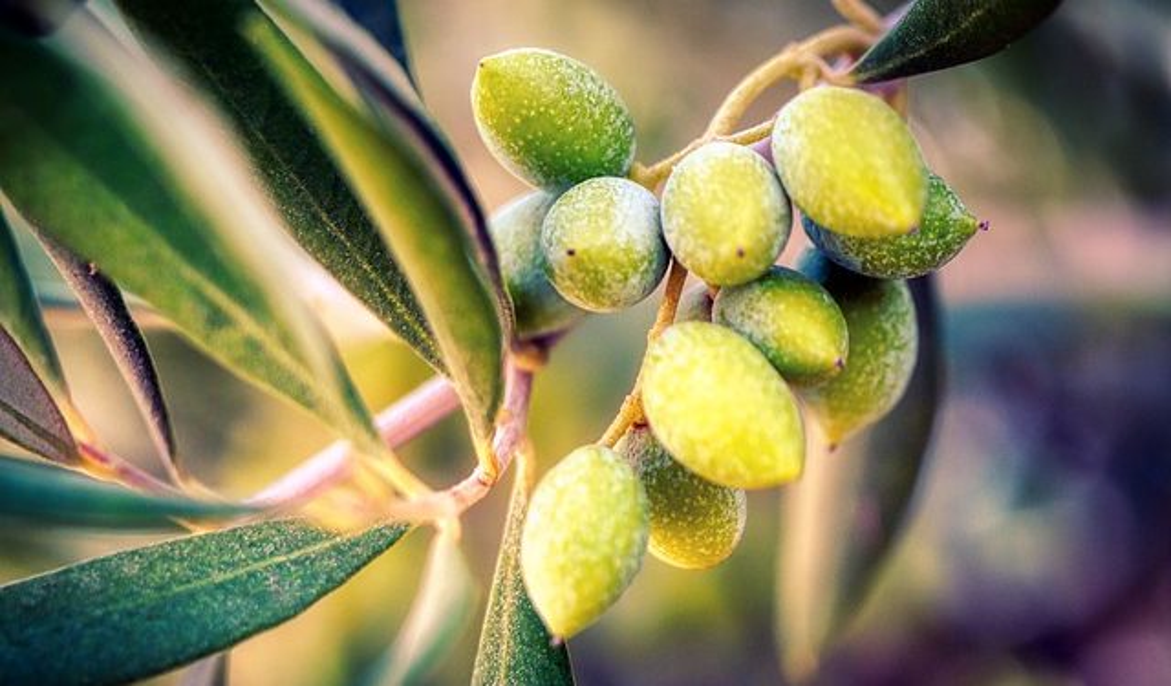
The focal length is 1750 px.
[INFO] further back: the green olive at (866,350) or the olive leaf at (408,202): The green olive.
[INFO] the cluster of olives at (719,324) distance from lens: 0.21 m.
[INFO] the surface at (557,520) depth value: 0.20 m.
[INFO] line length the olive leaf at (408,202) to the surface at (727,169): 0.04 m.
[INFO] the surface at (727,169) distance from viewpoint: 0.21 m.
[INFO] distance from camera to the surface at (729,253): 0.20 m.
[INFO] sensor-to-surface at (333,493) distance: 0.23 m.
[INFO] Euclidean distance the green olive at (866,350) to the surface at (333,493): 0.07 m.
